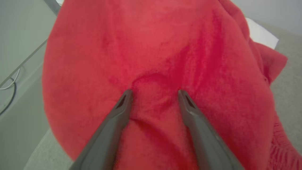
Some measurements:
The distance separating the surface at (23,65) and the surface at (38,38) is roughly 15.2 cm.
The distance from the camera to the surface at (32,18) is 48.8 cm.
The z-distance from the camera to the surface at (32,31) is 50.6 cm.
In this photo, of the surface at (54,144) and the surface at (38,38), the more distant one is the surface at (38,38).
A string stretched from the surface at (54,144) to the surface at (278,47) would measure 31.2 cm.
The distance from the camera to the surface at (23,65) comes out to 54.1 cm.
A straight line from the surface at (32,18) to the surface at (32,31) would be 5.6 cm long.
